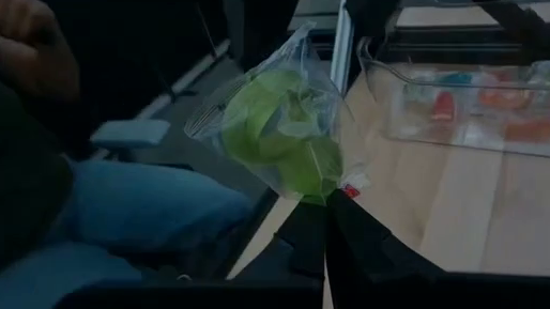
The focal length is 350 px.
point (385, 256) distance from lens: 0.064 m
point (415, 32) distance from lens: 0.507 m
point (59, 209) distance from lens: 0.718 m
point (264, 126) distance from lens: 0.089 m
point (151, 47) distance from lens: 2.373 m
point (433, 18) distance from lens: 0.522 m
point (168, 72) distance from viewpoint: 2.537 m
